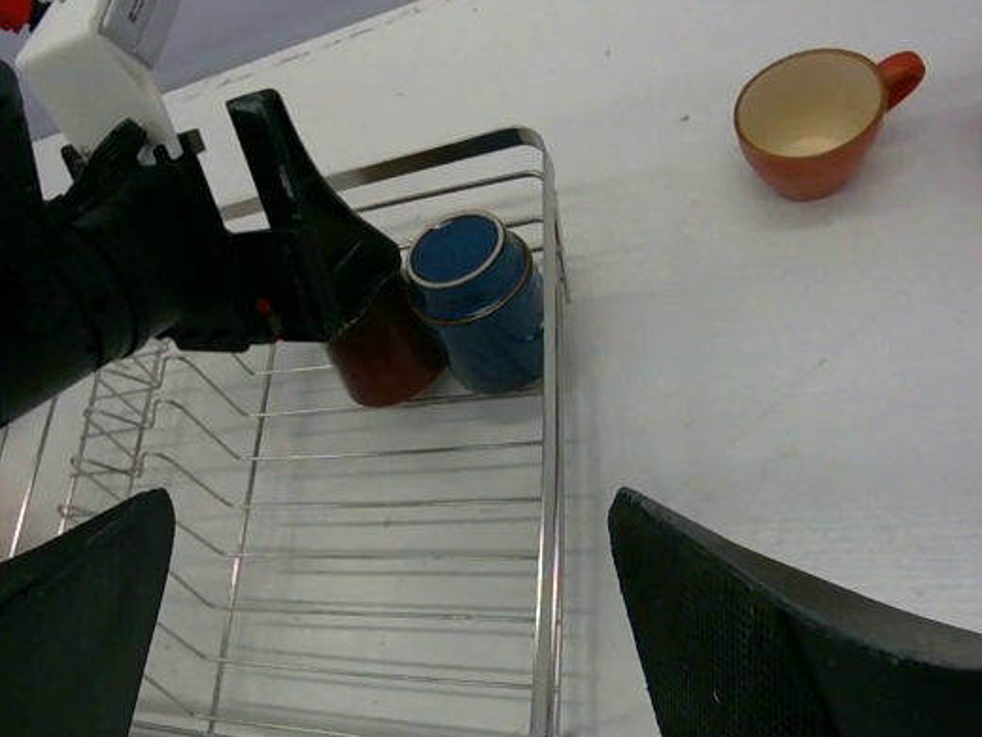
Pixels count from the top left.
What is the remaining forward travel for the fingers to reach the blue mug in cm? Round it.
Answer:
~18 cm
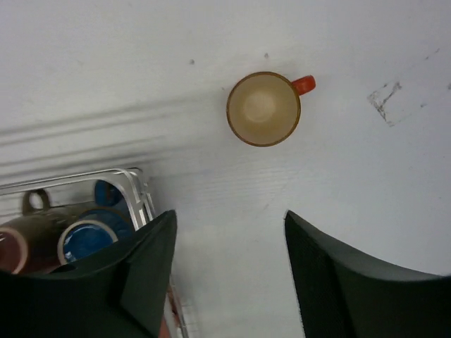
What is the remaining forward travel for the fingers to reach the mug located at (263, 102) in cm? Round it.
Answer:
~12 cm
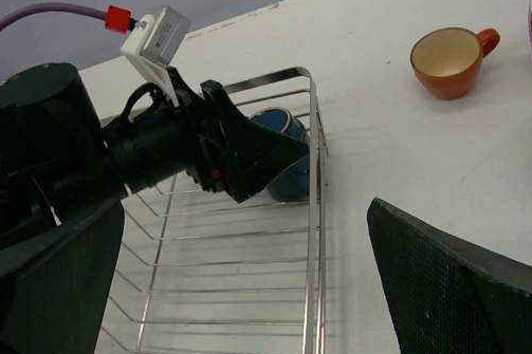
What is the remaining forward travel for the fingers to reach the rack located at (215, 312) in cm? Round it.
Answer:
~6 cm
